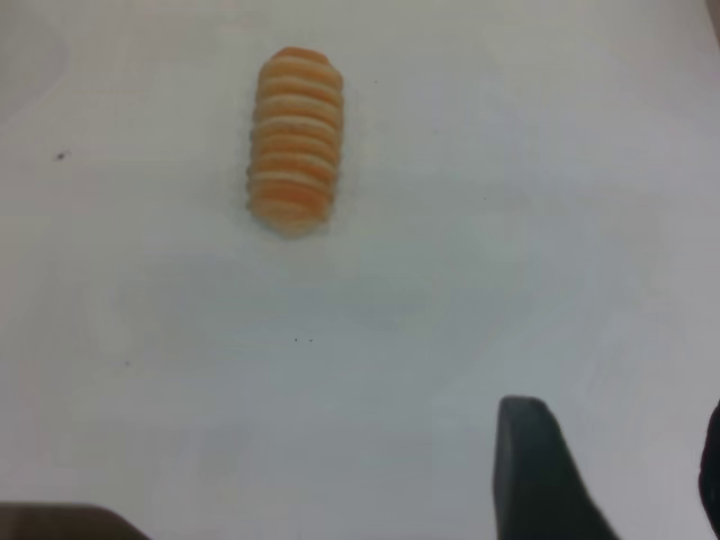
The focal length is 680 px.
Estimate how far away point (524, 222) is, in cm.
49.1
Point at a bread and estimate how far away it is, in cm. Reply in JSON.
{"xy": [295, 140], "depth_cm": 46.6}
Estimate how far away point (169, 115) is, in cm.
52.6
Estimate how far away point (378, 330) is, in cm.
45.2
